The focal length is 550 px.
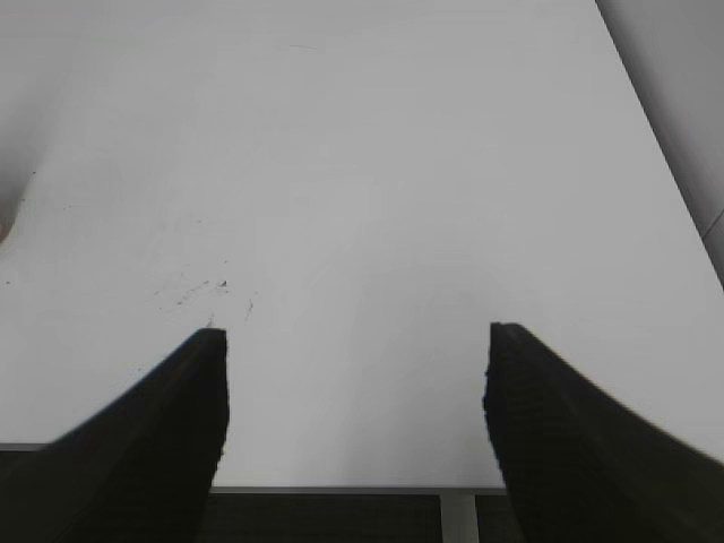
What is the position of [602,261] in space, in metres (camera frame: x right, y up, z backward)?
(0.177, -0.008, -0.415)

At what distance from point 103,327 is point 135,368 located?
0.04 m

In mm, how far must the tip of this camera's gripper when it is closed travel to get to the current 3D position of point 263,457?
242

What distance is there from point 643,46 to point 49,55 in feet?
2.04

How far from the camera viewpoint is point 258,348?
376 mm

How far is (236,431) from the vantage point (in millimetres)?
344

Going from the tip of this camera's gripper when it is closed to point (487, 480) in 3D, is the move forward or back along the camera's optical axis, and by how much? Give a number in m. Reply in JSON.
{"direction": "forward", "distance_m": 0.204}

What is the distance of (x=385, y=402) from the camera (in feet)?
1.16

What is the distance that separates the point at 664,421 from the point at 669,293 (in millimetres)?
97

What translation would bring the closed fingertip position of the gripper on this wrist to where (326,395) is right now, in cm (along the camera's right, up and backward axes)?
(-2.3, -6.7, -23.5)

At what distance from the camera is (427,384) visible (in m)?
0.36

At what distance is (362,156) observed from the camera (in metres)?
0.48

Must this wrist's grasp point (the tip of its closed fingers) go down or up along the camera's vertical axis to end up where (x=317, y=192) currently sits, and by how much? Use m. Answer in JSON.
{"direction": "up", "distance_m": 0.073}

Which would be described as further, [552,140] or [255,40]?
[255,40]

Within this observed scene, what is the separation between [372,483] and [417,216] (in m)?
0.20

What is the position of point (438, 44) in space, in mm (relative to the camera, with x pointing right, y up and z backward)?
(77, 214, -580)

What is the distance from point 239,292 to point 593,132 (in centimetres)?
33.7

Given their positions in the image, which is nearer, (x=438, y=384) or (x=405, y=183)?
(x=438, y=384)

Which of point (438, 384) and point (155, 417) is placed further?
point (438, 384)

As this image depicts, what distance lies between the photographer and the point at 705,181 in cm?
49.3

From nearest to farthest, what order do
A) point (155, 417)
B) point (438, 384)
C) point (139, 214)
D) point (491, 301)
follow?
point (155, 417)
point (438, 384)
point (491, 301)
point (139, 214)

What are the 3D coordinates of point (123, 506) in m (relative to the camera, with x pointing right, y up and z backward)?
(-0.030, -0.032, -0.070)

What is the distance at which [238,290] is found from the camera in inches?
15.93

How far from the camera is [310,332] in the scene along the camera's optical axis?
38.3 centimetres

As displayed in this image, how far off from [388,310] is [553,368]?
29.7 cm

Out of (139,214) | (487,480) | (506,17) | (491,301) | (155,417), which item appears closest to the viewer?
(155,417)

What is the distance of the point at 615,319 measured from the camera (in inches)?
15.19
